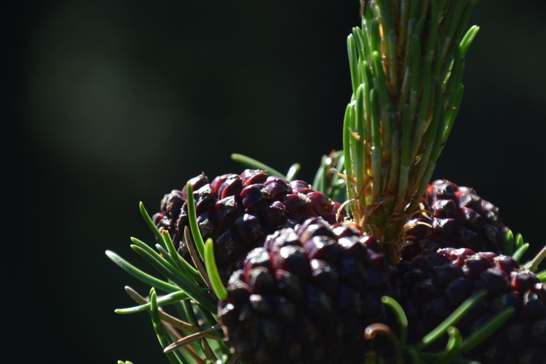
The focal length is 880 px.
How far back from the lens is the green pine needle at pixel (194, 222)? Reply in plain English. Answer: About 19.3 cm from the camera.
Estimate how far from the lens pixel (372, 187) is. Reply in plain English. Answer: It's roughly 19.7 cm from the lens.
Is pixel (397, 21) at less than 40 cm from the camera? Answer: Yes
